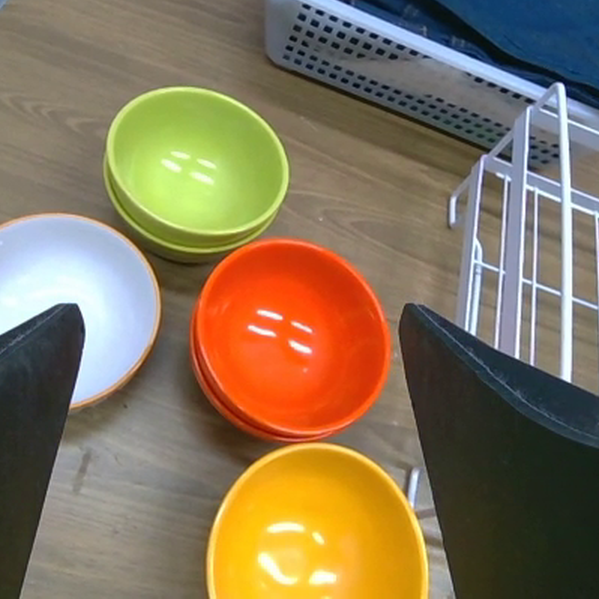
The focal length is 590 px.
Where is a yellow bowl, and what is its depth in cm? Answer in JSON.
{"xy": [317, 539], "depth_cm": 31.4}
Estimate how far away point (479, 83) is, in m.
0.425
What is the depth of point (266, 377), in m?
0.333
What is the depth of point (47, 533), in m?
0.305
